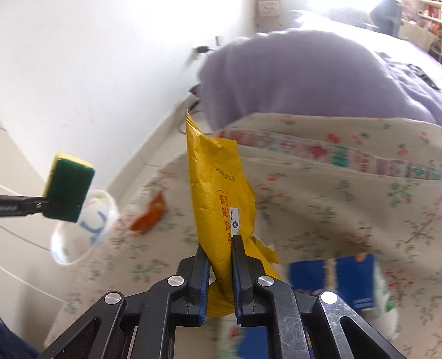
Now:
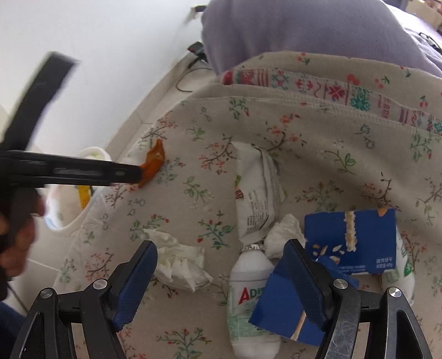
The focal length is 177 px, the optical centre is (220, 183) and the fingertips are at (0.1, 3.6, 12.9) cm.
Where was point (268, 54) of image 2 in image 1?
[257, 116]
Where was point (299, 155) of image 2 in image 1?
[286, 208]
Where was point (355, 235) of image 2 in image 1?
[335, 279]
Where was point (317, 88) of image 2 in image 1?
[300, 149]
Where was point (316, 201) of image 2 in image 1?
[302, 248]
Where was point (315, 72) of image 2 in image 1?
[298, 133]
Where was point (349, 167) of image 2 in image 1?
[330, 219]
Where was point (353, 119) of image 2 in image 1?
[333, 176]
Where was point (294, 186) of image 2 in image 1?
[282, 235]
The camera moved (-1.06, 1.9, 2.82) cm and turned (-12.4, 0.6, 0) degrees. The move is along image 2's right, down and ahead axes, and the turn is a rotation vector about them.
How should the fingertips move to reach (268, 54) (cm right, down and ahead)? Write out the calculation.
In image 1: (257, 116)
Lens distortion: too large to triangulate
Estimated depth ~ 15.4 cm
Right of the camera ~ 5.4 cm
Down from the camera ~ -14.4 cm
Offset = (right, down, depth) - fingertips = (5.4, -14.4, 15.4) - (0.1, 3.6, 12.9) = (5.3, -18.0, 2.5) cm
Would the fingertips close on that exact spot? no
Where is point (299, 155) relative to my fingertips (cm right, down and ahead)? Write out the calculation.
In image 1: (286, 208)
Lens distortion: too large to triangulate
Estimated depth ~ 18.4 cm
Right of the camera ~ 9.0 cm
Down from the camera ~ -3.2 cm
Offset = (right, down, depth) - fingertips = (9.0, -3.2, 18.4) - (0.1, 3.6, 12.9) = (8.9, -6.8, 5.5) cm
Would the fingertips close on that exact spot? no
